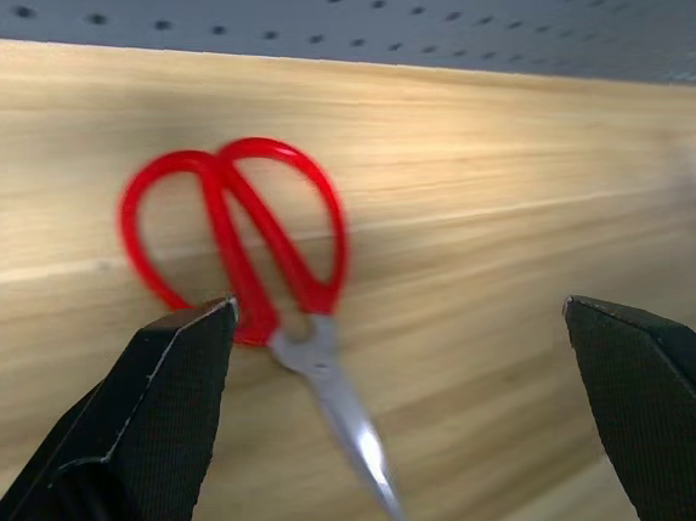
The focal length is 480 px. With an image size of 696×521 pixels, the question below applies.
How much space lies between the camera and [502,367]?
23.5cm

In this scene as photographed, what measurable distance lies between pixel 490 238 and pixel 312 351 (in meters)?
0.126

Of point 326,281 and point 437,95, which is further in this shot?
point 437,95

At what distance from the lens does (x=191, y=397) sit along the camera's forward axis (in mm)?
78

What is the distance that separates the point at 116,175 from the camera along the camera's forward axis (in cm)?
19.3

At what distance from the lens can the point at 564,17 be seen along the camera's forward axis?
30.4cm

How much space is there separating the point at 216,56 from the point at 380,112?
89 millimetres

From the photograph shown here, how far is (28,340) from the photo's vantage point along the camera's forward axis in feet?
0.521

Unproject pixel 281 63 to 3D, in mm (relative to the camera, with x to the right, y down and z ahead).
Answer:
(-35, -102, 250)

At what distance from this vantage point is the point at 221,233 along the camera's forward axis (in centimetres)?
19.5

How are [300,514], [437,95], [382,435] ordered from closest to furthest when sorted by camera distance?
[300,514]
[382,435]
[437,95]

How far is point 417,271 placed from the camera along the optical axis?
0.236 m

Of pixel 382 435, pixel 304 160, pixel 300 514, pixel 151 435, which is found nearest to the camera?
pixel 151 435

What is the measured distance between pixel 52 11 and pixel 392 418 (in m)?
0.211

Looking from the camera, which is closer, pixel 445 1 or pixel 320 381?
pixel 320 381

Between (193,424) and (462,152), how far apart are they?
0.239 m

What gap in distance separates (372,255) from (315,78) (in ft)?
0.336

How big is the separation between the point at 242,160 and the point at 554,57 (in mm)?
248

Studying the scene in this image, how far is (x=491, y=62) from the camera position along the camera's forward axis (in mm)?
315

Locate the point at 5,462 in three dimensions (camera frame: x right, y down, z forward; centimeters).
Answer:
(-10.5, 6.2, 14.5)

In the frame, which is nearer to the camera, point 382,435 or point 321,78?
point 382,435

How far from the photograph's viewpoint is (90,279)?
0.173 meters

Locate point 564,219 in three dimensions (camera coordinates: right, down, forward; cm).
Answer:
(13.5, -2.6, 29.7)
